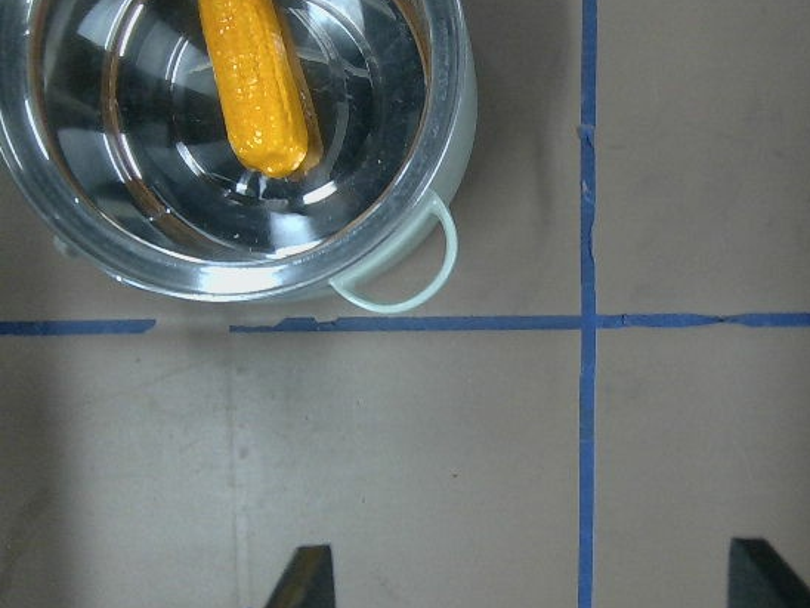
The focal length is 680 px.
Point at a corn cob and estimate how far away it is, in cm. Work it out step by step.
Location: (274, 136)
Edges: (215, 75), (296, 54)
Apparent size = √((296 - 215)² + (75 - 54)²) = 84 px
Physical size ≈ 4.8 cm
Depth = focal length · physical size / apparent size = 680 · 4.8 / 84 = 38.9 cm
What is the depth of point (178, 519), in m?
0.482
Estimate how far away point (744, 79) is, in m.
0.455
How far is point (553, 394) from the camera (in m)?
0.473
